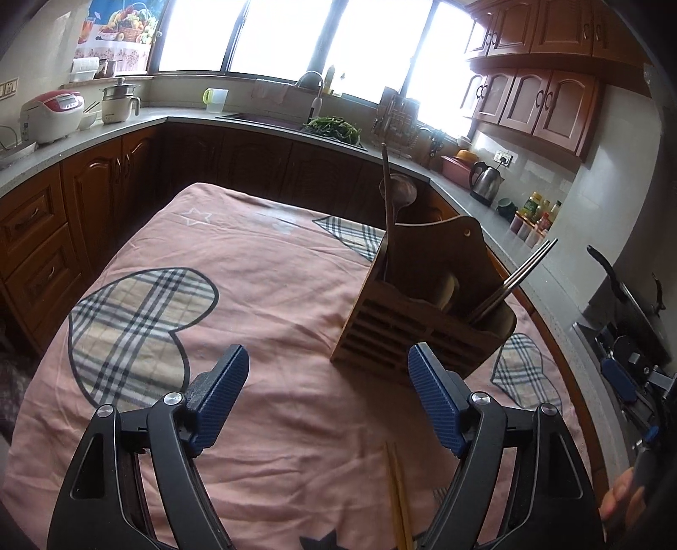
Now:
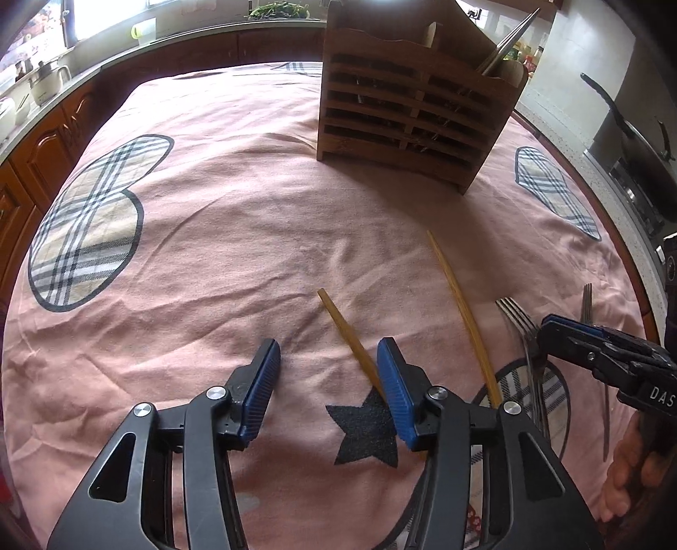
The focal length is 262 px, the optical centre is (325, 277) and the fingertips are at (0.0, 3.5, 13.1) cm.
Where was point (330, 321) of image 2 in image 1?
[312, 489]
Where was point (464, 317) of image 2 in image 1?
[400, 501]
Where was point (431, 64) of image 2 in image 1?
[437, 322]
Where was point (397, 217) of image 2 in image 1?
[374, 425]
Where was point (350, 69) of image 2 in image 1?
[374, 313]
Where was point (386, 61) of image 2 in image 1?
[402, 315]
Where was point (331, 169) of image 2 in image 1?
[338, 374]
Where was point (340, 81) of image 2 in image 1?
[364, 319]
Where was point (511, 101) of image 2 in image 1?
[493, 349]
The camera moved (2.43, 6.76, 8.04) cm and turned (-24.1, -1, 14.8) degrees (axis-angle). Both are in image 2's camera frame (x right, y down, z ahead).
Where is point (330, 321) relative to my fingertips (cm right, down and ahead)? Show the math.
In image 1: (312, 489)
Lens distortion: too large to triangulate
Estimated depth ≈ 13.4 cm
Right of the camera = (x - centre x) · depth / focal length = (330 - 325) · 13.4 / 262 = 0.3 cm
Down from the camera = (y - centre y) · depth / focal length = (321 - 277) · 13.4 / 262 = 2.3 cm
From the fingertips = (right, down, depth) - fingertips = (0.3, 2.3, 13.4) - (0.0, 3.5, 13.1) = (0.3, -1.2, 0.3) cm
Between the fingers? maybe
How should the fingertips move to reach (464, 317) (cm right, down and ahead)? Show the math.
In image 1: (400, 501)
Lens distortion: too large to triangulate
Estimated depth ≈ 14.3 cm
Right of the camera ≈ 8.5 cm
Down from the camera ≈ 2.4 cm
From the fingertips = (right, down, depth) - fingertips = (8.5, 2.4, 14.3) - (0.0, 3.5, 13.1) = (8.5, -1.1, 1.2) cm
Between the fingers? no
